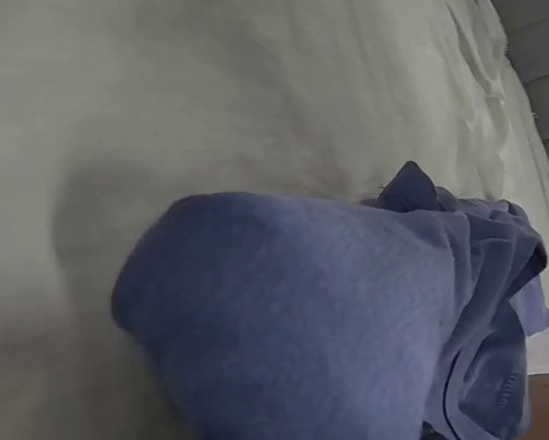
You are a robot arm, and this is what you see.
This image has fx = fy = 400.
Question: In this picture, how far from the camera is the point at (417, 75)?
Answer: 0.317 m.

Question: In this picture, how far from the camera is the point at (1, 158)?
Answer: 0.077 m.

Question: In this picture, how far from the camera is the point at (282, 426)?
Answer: 0.072 m.

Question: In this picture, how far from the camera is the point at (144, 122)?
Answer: 0.109 m.

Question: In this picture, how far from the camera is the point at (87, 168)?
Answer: 0.093 m.

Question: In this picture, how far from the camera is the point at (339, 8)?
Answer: 0.234 m.

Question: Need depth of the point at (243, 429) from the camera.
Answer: 0.073 m.

